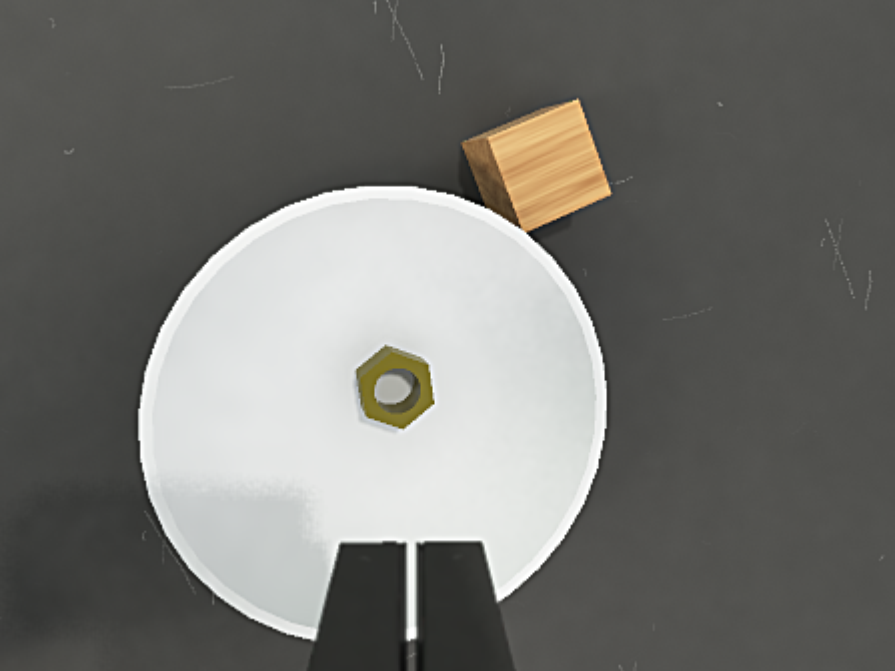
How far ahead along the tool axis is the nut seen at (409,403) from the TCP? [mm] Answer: 113 mm
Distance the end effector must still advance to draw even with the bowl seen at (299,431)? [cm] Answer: 11.0 cm
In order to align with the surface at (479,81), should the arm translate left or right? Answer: Right
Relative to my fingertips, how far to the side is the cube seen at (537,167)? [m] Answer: Right 0.033 m
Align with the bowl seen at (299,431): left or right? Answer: Left
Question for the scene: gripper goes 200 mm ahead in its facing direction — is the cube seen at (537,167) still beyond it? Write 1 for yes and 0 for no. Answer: 0
